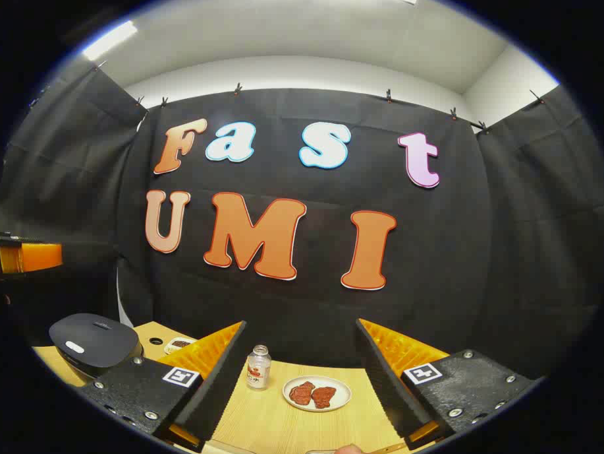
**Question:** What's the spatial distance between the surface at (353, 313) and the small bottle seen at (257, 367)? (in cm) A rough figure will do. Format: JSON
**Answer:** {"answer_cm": 38}

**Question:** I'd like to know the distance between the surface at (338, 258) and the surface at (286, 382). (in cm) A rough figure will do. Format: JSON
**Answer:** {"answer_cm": 49}

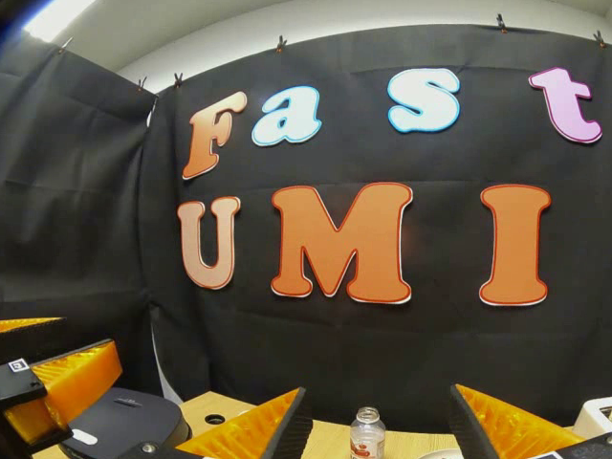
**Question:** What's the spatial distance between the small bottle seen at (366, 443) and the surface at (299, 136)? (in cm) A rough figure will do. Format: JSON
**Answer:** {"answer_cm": 82}

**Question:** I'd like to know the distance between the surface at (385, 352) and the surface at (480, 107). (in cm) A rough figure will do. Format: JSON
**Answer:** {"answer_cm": 72}

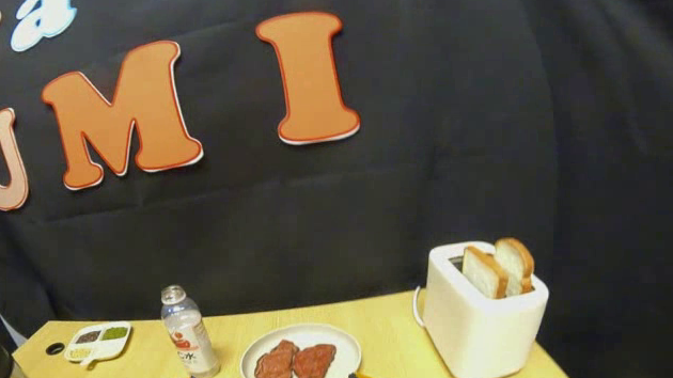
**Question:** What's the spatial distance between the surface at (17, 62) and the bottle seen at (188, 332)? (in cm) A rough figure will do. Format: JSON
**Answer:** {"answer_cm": 85}

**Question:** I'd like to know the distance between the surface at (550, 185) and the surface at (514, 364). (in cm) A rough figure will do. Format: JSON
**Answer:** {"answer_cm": 51}

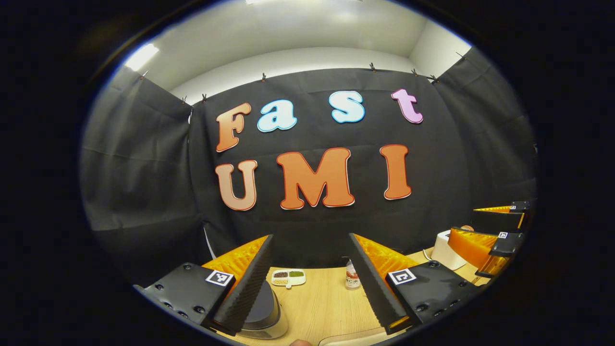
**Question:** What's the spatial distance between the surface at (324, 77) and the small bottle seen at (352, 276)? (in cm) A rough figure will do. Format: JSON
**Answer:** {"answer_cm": 118}

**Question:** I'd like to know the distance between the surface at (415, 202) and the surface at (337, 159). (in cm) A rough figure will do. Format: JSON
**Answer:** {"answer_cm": 49}

